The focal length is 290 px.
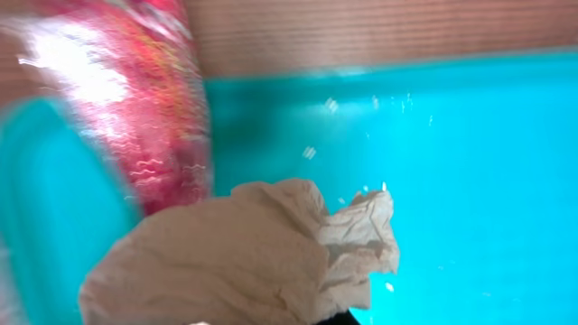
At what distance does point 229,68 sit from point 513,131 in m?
0.176

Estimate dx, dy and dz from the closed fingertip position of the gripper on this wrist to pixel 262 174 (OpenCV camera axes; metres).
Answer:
(-0.015, -0.027, 0.081)

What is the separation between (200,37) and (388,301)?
20.4 centimetres

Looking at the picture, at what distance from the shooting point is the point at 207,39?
164mm

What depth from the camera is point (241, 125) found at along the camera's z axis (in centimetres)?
17.1

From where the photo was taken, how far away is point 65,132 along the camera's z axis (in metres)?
0.165

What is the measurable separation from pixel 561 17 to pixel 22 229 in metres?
0.337

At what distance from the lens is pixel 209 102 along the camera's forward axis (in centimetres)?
16.1

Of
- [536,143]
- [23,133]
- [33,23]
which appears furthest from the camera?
[536,143]

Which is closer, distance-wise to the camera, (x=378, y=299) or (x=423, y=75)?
(x=423, y=75)

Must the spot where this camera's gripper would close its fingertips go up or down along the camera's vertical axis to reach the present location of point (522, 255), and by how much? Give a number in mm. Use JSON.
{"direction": "down", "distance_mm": 28}

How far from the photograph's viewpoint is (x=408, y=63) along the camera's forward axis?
0.171 meters

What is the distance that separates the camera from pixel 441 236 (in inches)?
7.47

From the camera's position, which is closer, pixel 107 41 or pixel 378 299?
pixel 107 41

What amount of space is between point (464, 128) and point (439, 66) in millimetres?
45

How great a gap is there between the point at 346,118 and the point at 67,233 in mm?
183

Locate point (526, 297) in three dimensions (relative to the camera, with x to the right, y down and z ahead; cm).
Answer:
(16.5, 9.3, 20.2)

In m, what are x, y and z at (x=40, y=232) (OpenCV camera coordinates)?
(-0.151, 0.042, 0.175)

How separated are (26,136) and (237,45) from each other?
125 millimetres

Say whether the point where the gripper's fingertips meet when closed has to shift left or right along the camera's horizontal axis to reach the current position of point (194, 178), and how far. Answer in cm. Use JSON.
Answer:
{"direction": "left", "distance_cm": 4.5}

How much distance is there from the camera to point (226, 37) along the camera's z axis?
16.4 centimetres

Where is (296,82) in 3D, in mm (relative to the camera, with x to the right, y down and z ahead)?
(4, -43, 157)

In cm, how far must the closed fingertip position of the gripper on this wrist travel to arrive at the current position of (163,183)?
7.9

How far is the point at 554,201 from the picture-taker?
0.621 feet

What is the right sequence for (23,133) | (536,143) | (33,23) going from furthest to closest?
1. (536,143)
2. (23,133)
3. (33,23)

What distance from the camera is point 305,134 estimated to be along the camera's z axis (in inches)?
6.83

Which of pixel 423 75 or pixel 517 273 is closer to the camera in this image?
pixel 423 75
